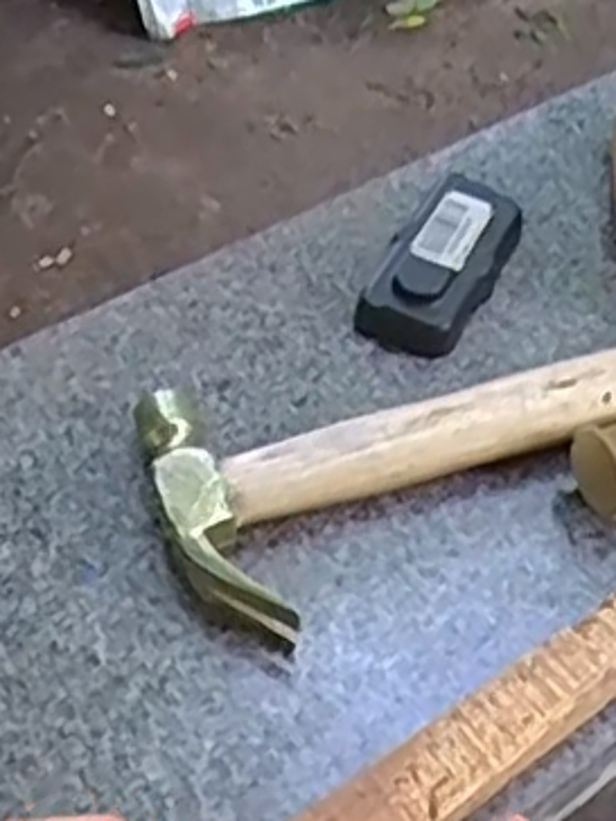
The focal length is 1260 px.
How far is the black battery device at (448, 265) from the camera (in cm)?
61.1
